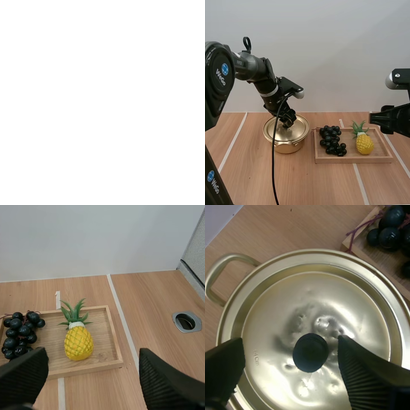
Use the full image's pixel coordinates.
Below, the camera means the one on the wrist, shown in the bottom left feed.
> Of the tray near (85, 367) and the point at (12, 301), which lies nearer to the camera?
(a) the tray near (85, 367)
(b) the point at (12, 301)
(a)
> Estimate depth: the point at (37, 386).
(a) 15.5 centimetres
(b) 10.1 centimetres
(b)
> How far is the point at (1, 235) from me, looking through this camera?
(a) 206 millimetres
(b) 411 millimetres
(b)
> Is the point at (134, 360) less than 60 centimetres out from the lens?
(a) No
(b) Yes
(b)
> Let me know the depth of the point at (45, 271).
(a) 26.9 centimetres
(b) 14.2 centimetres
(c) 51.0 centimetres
(c)
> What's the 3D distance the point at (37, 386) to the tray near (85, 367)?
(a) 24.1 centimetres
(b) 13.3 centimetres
(a)
